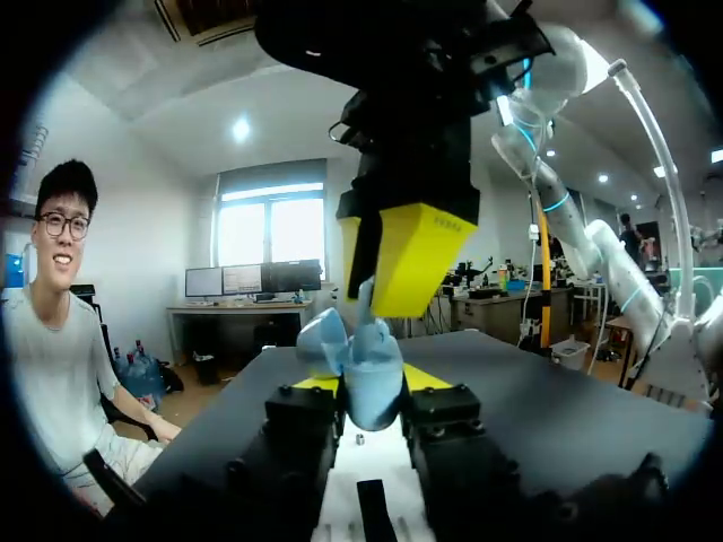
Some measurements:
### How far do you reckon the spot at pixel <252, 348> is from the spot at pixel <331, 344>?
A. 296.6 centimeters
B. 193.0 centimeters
A

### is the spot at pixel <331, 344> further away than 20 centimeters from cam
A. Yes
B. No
B

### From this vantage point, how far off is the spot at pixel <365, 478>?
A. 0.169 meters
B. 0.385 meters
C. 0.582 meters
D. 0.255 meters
A

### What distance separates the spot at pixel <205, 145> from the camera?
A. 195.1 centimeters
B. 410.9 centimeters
A

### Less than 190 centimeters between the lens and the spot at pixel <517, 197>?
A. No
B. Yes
A

